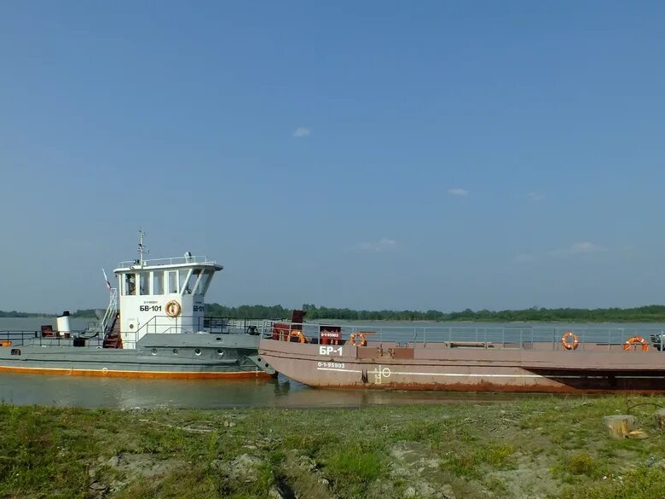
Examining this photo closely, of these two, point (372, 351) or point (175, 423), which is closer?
point (175, 423)

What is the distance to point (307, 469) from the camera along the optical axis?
24.0ft

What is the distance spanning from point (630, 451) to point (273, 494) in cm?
418

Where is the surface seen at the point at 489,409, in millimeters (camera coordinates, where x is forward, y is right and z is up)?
(11643, 2960, -3004)

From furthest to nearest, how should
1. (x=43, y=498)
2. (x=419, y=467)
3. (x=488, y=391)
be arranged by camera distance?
(x=488, y=391), (x=419, y=467), (x=43, y=498)

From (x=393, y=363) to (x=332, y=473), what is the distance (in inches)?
485

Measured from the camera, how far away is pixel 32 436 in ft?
25.0

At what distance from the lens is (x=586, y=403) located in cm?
1047

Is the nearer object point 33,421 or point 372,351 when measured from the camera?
point 33,421

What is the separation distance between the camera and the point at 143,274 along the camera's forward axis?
2546cm

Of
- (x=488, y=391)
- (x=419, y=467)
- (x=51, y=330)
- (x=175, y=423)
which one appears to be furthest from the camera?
(x=51, y=330)

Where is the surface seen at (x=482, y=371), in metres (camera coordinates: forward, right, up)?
(18.67, 4.52, -3.69)

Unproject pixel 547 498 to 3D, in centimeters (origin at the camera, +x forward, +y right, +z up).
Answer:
(642, 224, -259)

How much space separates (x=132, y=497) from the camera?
624 centimetres

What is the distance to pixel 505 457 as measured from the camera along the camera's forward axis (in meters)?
7.50

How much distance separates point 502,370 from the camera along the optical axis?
60.8 feet

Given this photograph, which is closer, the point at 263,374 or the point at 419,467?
the point at 419,467

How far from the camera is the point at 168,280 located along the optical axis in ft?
81.6

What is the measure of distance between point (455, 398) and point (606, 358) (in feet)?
14.7

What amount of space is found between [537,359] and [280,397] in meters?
7.80

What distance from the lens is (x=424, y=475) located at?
283 inches

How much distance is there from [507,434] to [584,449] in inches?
50.3

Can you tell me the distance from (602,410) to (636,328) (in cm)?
1195
